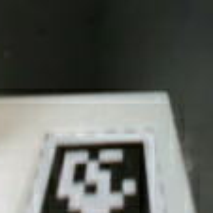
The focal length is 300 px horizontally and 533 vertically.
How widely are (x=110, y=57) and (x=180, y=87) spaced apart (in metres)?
0.031

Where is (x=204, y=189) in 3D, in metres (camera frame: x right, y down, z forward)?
(0.047, 0.022, 0.140)

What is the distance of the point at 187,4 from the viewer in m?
0.119

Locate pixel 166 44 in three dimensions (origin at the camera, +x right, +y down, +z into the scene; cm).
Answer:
(2.5, -1.5, 12.4)

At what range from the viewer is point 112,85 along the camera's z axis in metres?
0.130

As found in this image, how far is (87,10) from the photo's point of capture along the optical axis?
12.2 cm

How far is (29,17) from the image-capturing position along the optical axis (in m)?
0.125

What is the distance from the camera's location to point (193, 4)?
0.119m

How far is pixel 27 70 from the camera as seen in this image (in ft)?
0.428

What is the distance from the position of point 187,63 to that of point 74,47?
0.048 metres

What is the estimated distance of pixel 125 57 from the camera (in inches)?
4.97

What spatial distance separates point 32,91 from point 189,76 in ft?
0.224

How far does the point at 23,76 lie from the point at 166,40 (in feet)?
0.204

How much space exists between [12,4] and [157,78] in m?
0.063

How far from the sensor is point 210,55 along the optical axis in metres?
0.124

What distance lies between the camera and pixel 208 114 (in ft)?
0.428

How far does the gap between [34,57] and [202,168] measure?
8.1 centimetres

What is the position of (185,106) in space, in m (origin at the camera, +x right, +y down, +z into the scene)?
(0.035, 0.000, 0.130)
